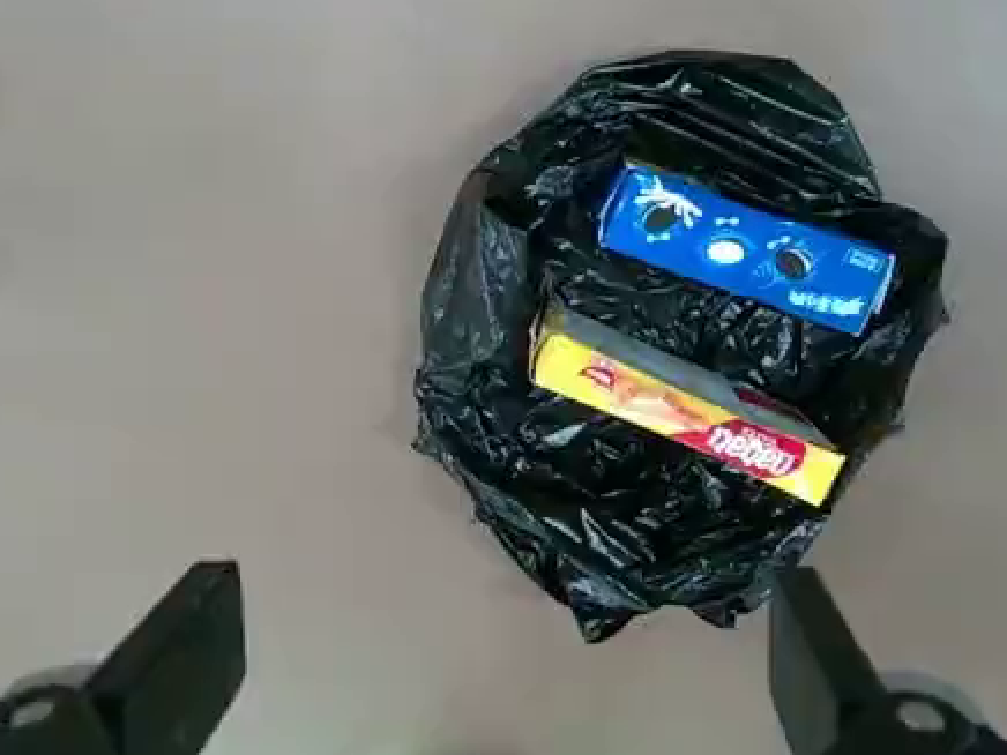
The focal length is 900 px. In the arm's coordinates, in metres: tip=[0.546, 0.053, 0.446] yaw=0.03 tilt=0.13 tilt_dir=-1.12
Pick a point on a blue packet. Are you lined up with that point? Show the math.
Blue packet: at (664, 220)
Where the gripper would land: (520, 219)
Gap right in the image: about 0.085 m
Gap up in the image: about -0.002 m
Image right, in the arm's axes = (cos(yaw), sin(yaw)) = (cos(0.03), sin(0.03)) = (1.000, 0.030)
Image up, in the arm's axes = (-sin(yaw), cos(yaw)) = (-0.030, 1.000)
Move = gap right * image right + gap up * image up = 0.085 * (1.000, 0.030) + (-0.002) * (-0.030, 1.000) = (0.085, 0.001) m
Target = tip + move = (0.546, 0.053) + (0.085, 0.001) = (0.631, 0.054) m
Length of the move = sqrt(0.085^2 + 0.001^2) = 0.085 m
Lined up (within 0.02 m)? 0.085 >= 0.02, so no
